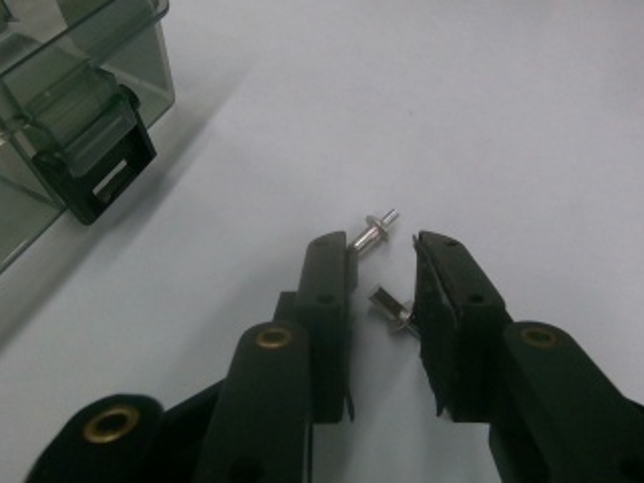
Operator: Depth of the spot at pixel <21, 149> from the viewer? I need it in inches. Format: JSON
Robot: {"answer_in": 3.6}
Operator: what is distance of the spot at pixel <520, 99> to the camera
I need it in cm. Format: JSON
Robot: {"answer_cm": 16.2}
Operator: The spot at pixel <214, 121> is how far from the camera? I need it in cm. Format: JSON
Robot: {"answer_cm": 13.9}
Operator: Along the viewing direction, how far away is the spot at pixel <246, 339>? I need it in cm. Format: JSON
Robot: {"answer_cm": 6.4}
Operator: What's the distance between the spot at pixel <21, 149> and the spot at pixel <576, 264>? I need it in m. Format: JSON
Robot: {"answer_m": 0.145}
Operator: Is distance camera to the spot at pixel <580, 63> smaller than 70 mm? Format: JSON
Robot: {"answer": false}
